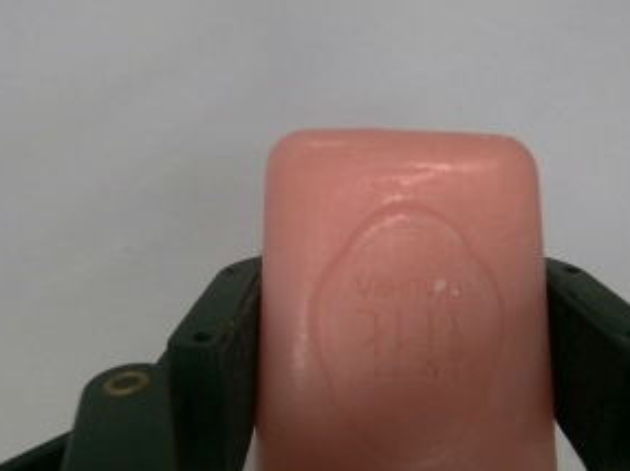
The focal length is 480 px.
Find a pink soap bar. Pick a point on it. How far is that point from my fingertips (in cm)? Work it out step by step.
Where the fingertips would meet: at (389, 296), depth ~ 11.4 cm
Pink soap bar: at (404, 403), depth ~ 7.7 cm
Ahead = object depth - fingertip depth = 7.7 - 11.4 = -3.7 cm
Right of the fingertips ~ -0.1 cm
Down from the fingertips ~ 1.5 cm
Total distance = sqrt(ahead**2 + right**2 + down**2) = sqrt((-3.7)**2 + (-0.1)**2 + 1.5**2) = 4.0 cm
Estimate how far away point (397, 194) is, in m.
0.081
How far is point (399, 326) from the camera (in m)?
0.078
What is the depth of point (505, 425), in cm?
7.7
